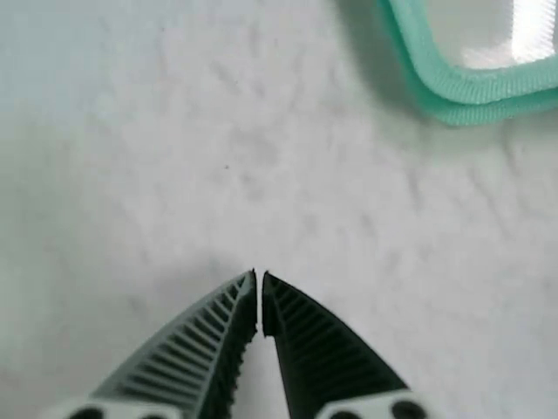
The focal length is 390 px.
Can you measure the surface at column 69, row 334 to the surface at column 541, row 385? Use a full sentence.
The segment joining the surface at column 69, row 334 and the surface at column 541, row 385 has a length of 20.4 cm.
Checking: how far is the surface at column 153, row 363 from the surface at column 467, row 70? Use a full sentence.
The Euclidean distance from the surface at column 153, row 363 to the surface at column 467, row 70 measures 17.1 cm.
Quick check: how far is the surface at column 65, row 21 from the surface at column 9, row 112? Use a full sentence.
The Euclidean distance from the surface at column 65, row 21 to the surface at column 9, row 112 measures 5.5 cm.
In this image, which is closer: the surface at column 153, row 363 or the surface at column 467, row 70? Use a full sentence.
Measured from the camera, the closer of the surface at column 153, row 363 and the surface at column 467, row 70 is the surface at column 153, row 363.
